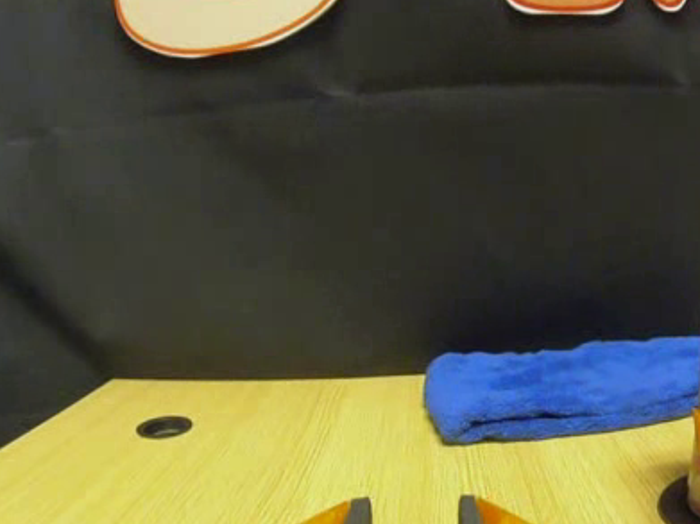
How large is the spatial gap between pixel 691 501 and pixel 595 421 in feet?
0.470

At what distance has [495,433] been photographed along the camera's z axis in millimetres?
428

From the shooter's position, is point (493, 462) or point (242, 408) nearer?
point (493, 462)

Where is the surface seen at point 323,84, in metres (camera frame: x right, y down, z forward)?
(-0.028, -0.193, 0.526)

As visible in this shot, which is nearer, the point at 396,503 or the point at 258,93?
the point at 396,503

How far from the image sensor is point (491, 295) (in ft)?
1.844

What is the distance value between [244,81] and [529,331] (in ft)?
1.338

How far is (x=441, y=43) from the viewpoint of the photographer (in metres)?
0.494

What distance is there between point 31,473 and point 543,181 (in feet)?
1.808

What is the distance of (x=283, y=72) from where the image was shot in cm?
52.8

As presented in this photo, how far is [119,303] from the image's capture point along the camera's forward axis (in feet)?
1.990

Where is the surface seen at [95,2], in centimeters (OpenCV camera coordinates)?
(-28.2, -31.7, 51.9)

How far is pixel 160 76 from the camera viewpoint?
53.9 centimetres

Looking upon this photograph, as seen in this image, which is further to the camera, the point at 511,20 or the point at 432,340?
the point at 432,340

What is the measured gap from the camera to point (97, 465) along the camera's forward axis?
1.404 feet

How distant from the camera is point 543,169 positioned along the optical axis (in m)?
0.512

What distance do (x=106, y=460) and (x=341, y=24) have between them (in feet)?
1.636

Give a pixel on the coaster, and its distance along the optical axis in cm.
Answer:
(679, 515), 26.9 cm
